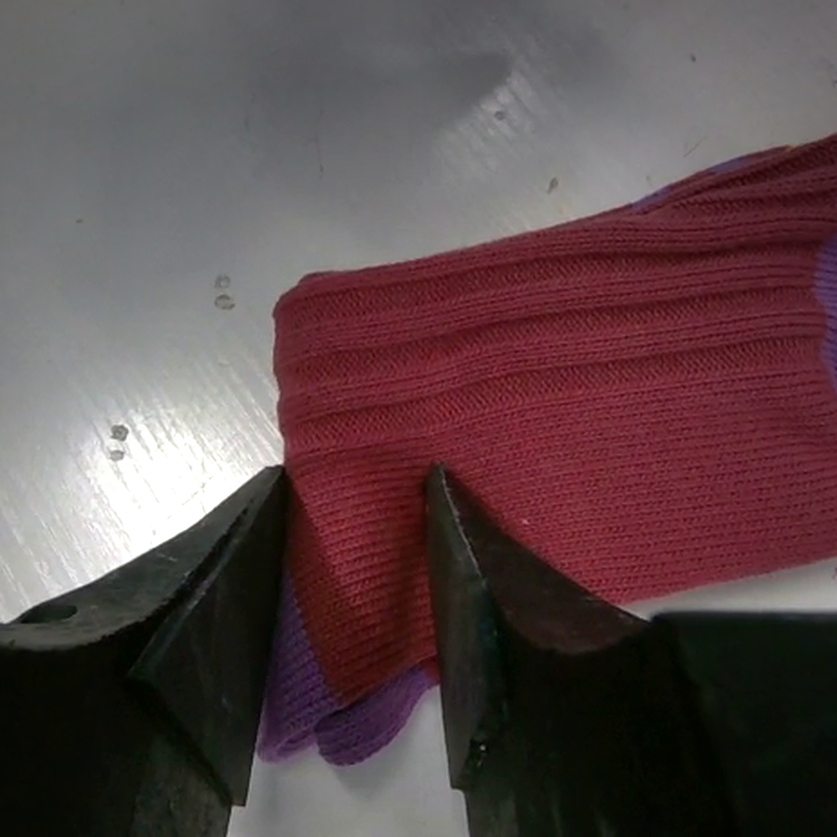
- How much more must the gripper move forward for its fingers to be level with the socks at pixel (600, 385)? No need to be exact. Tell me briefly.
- 9 millimeters or so.
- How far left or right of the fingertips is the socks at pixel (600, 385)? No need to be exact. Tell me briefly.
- 48 millimeters to the right or so.
